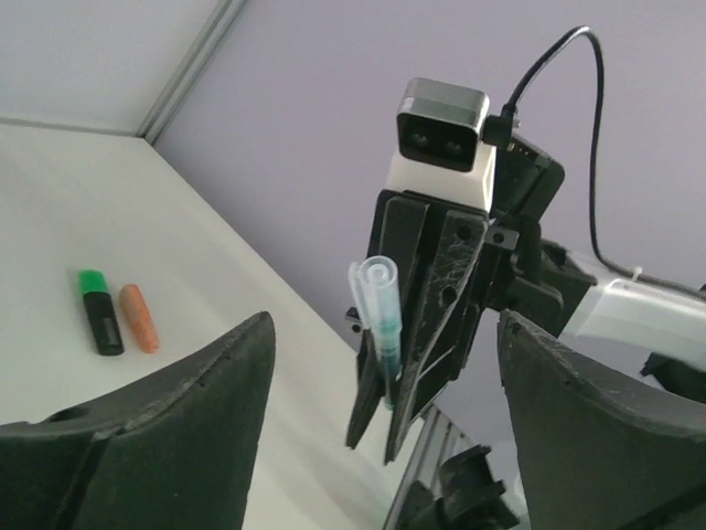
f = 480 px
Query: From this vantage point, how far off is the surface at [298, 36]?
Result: 803mm
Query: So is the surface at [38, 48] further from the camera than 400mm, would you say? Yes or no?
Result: yes
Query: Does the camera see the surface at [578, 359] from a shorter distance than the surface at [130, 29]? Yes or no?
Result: yes
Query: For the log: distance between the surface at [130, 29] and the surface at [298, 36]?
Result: 252mm
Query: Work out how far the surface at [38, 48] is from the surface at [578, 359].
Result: 767mm
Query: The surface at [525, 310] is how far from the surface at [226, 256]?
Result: 542mm
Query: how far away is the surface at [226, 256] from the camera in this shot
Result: 764mm
